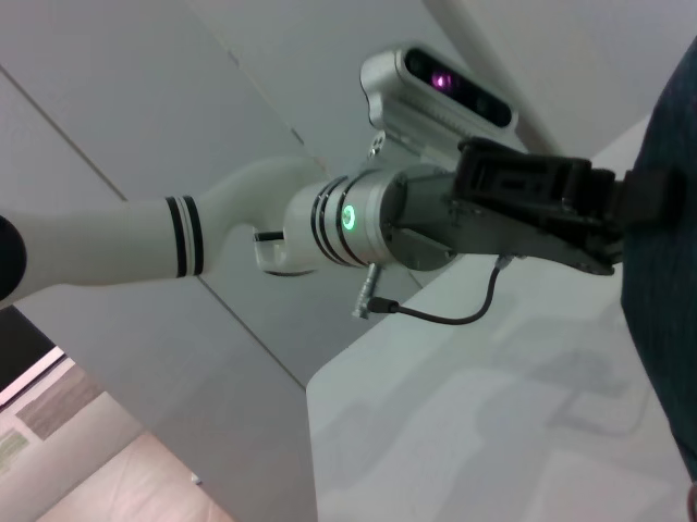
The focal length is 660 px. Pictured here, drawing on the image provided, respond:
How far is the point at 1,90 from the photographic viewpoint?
841 mm
